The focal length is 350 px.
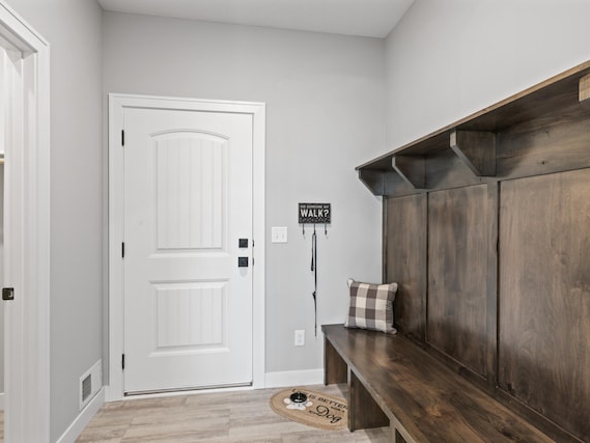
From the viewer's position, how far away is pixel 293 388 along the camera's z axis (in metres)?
2.69

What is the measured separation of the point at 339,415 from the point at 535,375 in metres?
1.27

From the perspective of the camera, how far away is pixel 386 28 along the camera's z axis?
2727mm

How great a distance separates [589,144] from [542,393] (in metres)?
0.95

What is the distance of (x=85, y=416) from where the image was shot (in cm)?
219

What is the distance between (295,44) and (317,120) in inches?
24.0

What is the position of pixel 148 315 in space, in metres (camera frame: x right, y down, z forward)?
(-1.06, 0.68, 2.57)

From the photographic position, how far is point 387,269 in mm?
2829

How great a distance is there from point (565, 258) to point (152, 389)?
8.60 ft

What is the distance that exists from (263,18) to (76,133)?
59.5 inches

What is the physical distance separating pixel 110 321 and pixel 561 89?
9.14 feet

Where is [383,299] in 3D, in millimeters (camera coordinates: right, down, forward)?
(637, 562, 2558)

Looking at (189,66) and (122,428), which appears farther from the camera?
(189,66)

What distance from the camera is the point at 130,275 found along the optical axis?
8.36 feet

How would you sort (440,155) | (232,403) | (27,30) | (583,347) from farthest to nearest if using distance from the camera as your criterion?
(232,403) > (440,155) > (27,30) > (583,347)

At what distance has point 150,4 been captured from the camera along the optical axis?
7.93 ft

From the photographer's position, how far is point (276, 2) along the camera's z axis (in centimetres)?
239

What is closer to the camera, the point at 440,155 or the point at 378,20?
the point at 440,155

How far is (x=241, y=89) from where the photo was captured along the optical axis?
268 centimetres

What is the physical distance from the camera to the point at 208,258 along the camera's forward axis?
2641mm

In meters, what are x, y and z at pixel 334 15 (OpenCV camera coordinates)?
(0.28, -1.48, 2.54)

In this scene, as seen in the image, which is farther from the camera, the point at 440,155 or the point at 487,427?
the point at 440,155

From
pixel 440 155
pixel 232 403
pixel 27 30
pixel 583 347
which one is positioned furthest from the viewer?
pixel 232 403
